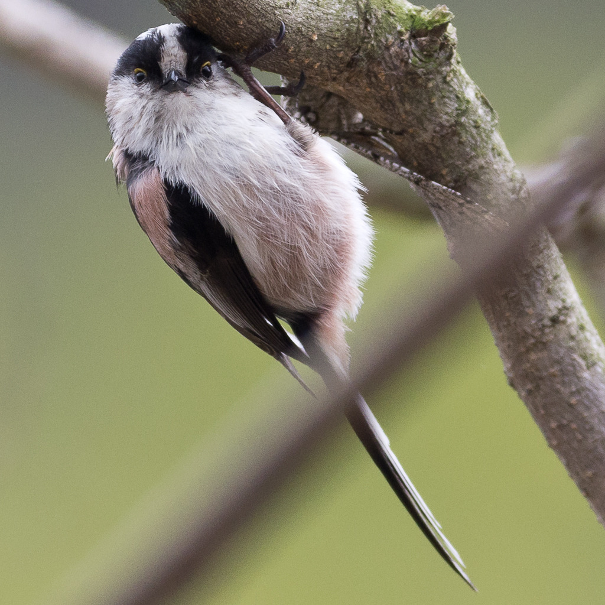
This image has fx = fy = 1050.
To grasp the bird, the gripper must open about 42 millimeters.
The estimated length of the bird is 135 millimeters.
The z-distance from the camera to the bird is 222 millimeters.
